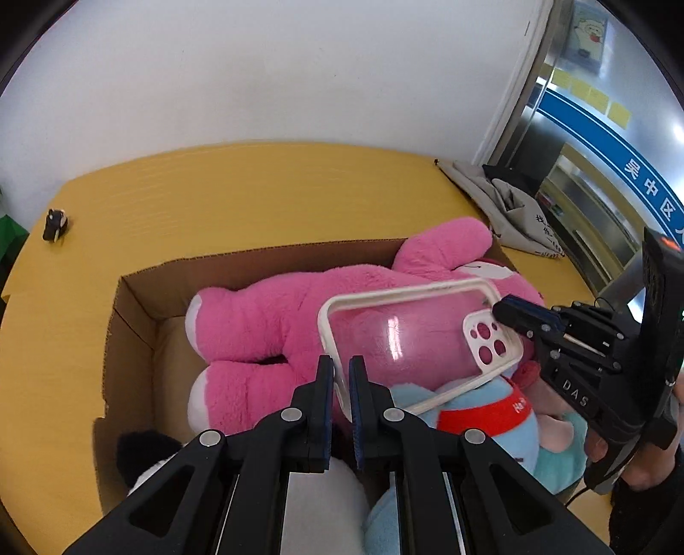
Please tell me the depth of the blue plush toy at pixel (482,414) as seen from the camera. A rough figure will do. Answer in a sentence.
It's 118 mm away.

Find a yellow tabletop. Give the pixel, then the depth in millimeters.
(256,192), 424 mm

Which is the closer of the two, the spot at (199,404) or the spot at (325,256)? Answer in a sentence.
Pretty sure it's the spot at (199,404).

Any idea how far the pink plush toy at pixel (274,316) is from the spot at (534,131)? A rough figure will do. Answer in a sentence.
The distance is about 1023 mm.

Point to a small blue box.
I can't spot any small blue box.

